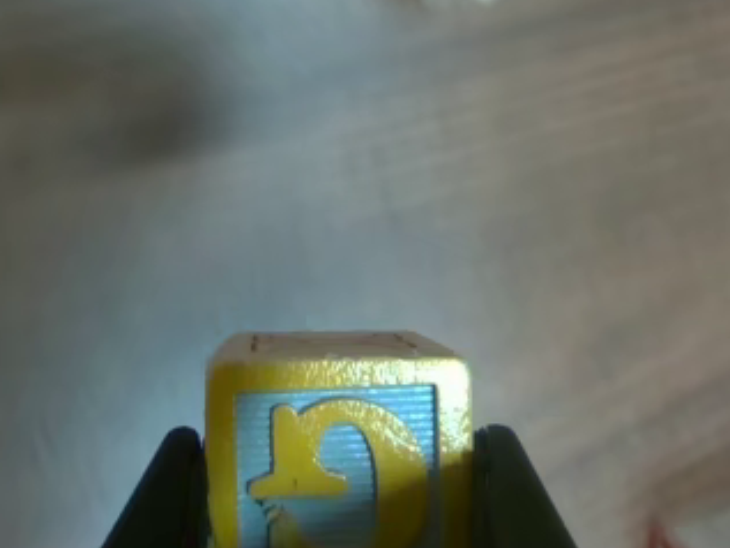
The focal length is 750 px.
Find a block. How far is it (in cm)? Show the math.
Location: (337, 408)
Endpoints: (208, 475), (468, 475)
Apparent span = 468 - 208 = 260 px
Physical span ≈ 2.6 cm
Distance from the camera = focal length × physical span / apparent span = 750 × 2.6 / 260 = 7.5 cm
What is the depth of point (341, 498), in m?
0.074
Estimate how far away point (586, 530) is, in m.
0.210
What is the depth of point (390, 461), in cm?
7.5
